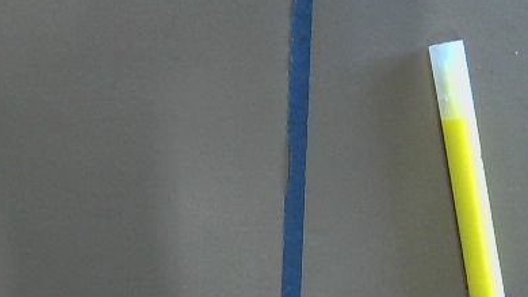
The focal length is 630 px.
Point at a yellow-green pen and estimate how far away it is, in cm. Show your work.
Position in the image: (447, 54)
Endpoints: (451, 179), (483, 173)
Span in pixels = sqrt((483 - 451)**2 + (179 - 173)**2) = 33 px
Physical span ~ 1.5 cm
Depth = focal length * physical span / span in pixels = 630 * 1.5 / 33 = 28.6 cm
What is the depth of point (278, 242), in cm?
32.2
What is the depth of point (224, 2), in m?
0.310
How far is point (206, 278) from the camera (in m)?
0.328
